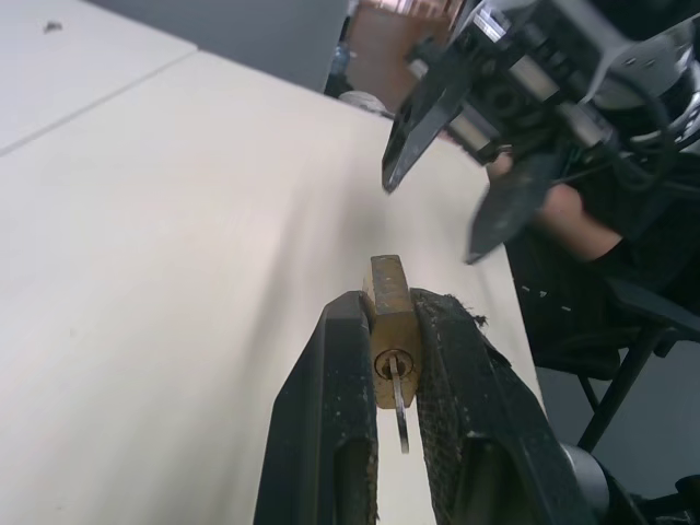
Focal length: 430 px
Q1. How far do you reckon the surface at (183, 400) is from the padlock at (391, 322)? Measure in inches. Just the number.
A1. 5.7

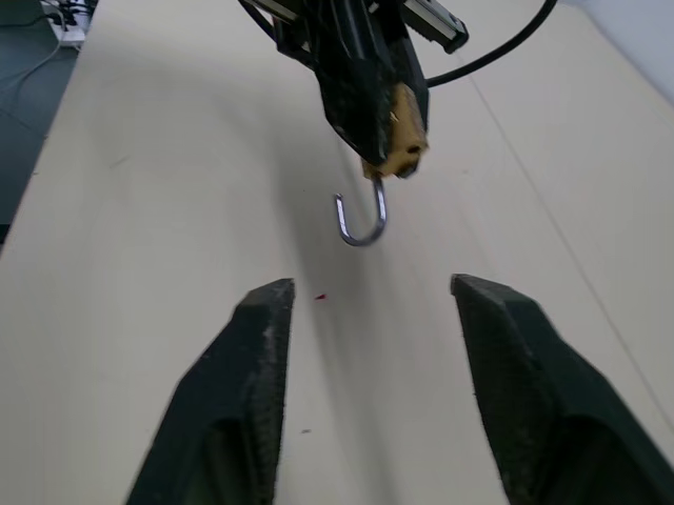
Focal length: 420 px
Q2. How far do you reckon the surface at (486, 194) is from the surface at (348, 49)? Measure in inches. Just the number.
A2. 9.8

